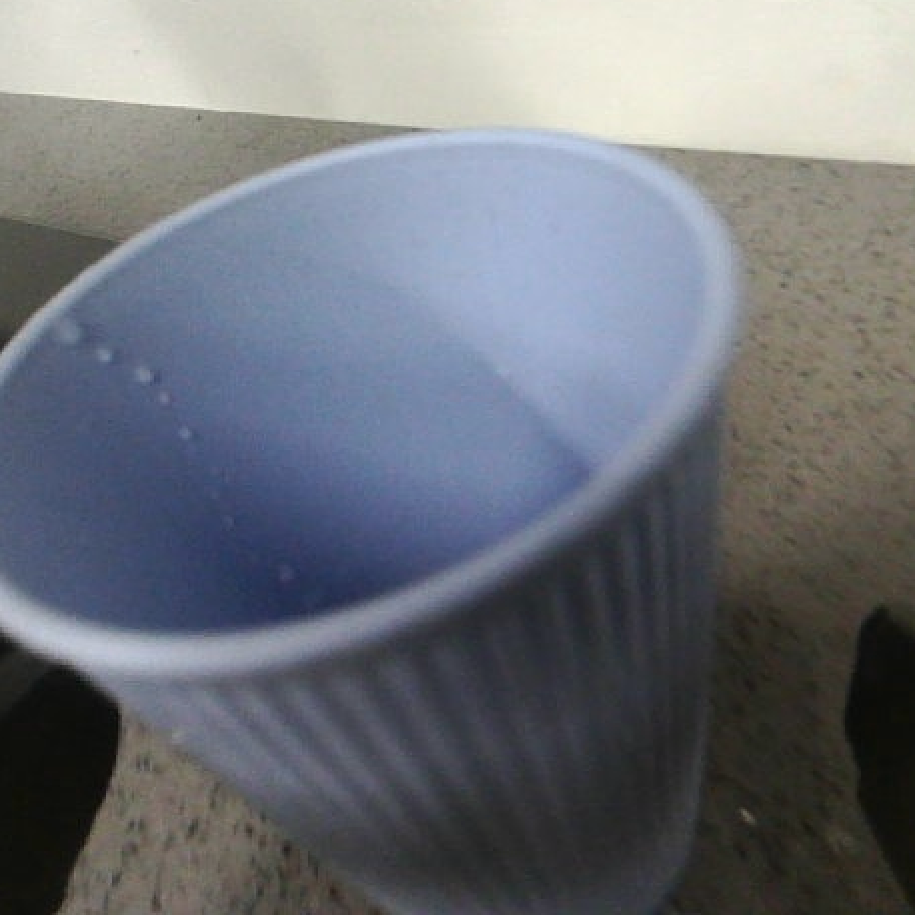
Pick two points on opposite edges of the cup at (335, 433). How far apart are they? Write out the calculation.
Real size ~ 8.5 cm
Endpoints: (305, 845), (356, 146)
Size in the image = sqrt((356 - 305)**2 + (845 - 146)**2) = 701 px
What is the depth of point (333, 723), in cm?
8.0
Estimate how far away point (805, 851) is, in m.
0.16
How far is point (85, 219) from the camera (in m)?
0.40
